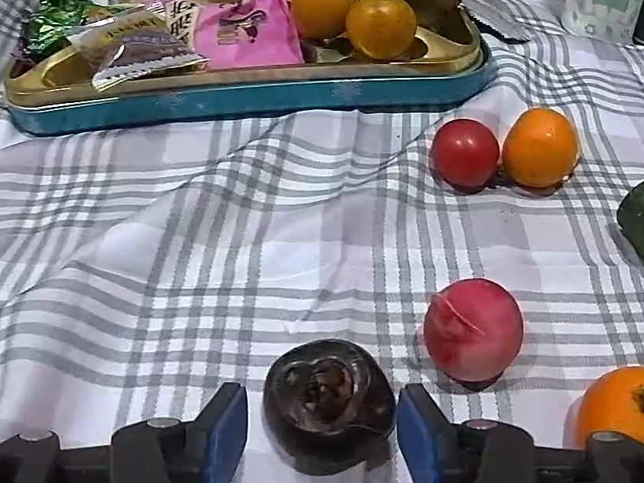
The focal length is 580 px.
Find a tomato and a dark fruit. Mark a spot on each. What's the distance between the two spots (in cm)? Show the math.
Tomato: at (466, 153), depth ≈ 27.2 cm
Dark fruit: at (327, 406), depth ≈ 18.3 cm
Difference in the image plane ≈ 11.9 cm
Depth difference = 27.2 - 18.3 = 8.9 cm
Total distance = sqrt(difference in the image plane^2 + depth difference^2) = sqrt(11.9^2 + 8.9^2) = 14.9 cm
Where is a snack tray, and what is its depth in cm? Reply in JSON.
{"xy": [243, 100], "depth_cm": 31.6}
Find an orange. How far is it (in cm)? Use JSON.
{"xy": [540, 147], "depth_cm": 26.7}
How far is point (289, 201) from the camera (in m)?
0.275
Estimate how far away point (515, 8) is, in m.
0.433
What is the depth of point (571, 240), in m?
0.262
